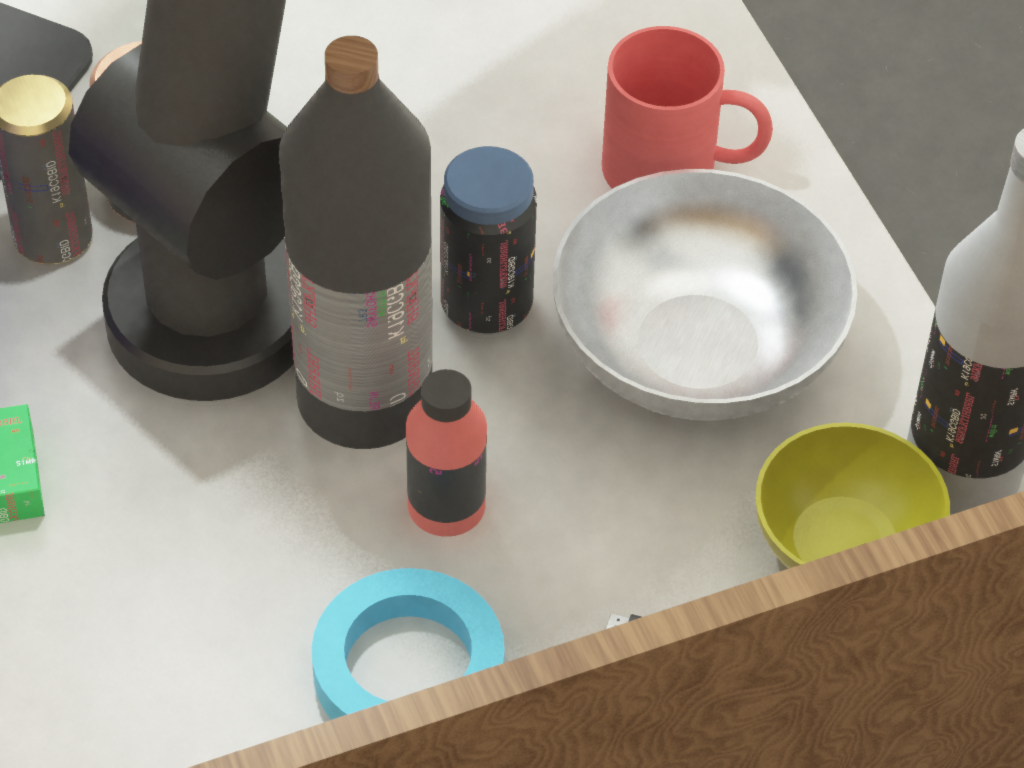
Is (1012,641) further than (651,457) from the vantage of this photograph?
No

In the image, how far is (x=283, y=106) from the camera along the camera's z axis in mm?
1946

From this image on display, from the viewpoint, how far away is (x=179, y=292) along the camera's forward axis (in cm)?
174.1

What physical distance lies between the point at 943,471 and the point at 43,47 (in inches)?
27.99

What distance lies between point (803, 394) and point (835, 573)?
1.134 feet

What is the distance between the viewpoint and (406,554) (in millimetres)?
1715

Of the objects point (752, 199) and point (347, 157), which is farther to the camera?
point (752, 199)

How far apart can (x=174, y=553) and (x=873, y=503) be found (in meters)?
0.437

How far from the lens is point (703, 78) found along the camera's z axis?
1.881m

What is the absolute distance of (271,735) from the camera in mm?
1635

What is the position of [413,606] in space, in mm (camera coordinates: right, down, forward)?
(-60, 135, 1678)

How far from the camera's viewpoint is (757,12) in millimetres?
3218

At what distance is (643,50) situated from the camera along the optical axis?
1875mm

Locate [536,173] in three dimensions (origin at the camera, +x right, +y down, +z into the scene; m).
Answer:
(0.017, -0.145, 1.911)

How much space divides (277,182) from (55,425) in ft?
0.757

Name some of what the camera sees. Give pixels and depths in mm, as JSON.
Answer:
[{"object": "mug", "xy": [670, 81], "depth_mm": 1901}, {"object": "can", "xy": [42, 171], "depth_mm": 1776}]

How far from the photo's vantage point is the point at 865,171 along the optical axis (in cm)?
306.8

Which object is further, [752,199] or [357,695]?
[752,199]
